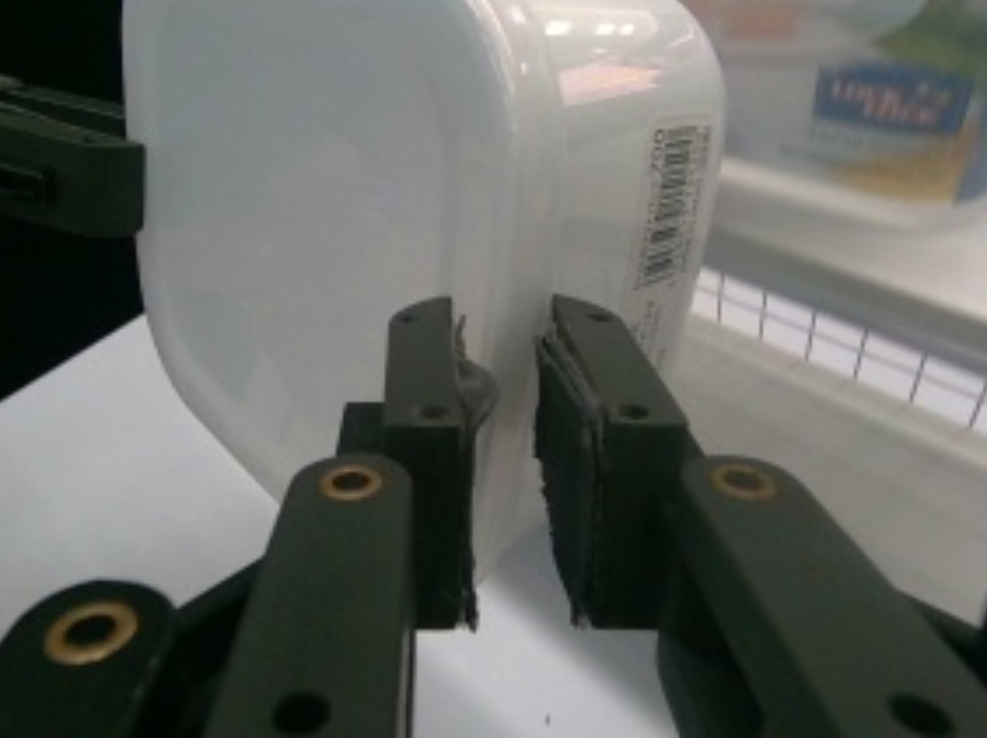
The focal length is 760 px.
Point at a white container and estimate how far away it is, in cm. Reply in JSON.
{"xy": [425, 117], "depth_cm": 11.6}
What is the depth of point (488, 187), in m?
0.107
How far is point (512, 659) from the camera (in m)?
0.322
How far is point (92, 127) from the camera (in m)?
0.202
